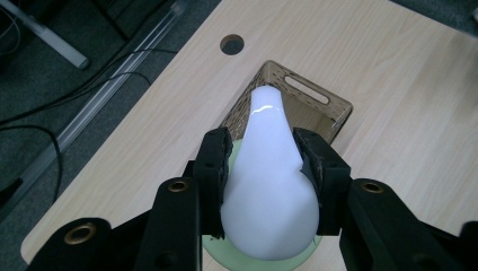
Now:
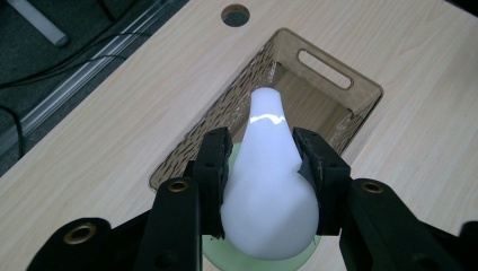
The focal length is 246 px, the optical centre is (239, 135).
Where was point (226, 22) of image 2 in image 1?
[224, 50]
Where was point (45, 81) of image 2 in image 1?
[73, 102]
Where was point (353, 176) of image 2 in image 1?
hidden
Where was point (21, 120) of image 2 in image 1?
[57, 138]
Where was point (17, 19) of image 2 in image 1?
[44, 48]
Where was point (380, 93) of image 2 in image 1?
[350, 108]
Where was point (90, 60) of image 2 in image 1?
[110, 79]
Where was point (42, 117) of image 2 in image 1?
[74, 134]
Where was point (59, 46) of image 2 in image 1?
[82, 69]
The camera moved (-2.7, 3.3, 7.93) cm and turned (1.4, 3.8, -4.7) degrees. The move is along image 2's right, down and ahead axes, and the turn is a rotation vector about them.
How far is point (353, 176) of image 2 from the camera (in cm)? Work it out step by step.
Same point in image 1: hidden, so can't triangulate
Depth ≈ 34.1 cm
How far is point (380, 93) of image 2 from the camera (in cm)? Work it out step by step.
Same point in image 1: (350, 108)
Lens distortion: small
Without the rotation = (350, 108) rotated by (-1.4, -3.8, 4.7) degrees = (332, 123)
Disparity in x = 332 - 380 = -48 px
Pixels from centre = 332 - 239 = 93 px
Depth = (focal length · move right - pixels from centre · move ahead) / disparity = (246 · (-2.7) - 93 · 7.93) / (-48) = (-664.2 - 737.49) / (-48) = -1401.69 / (-48) = 29.2 cm
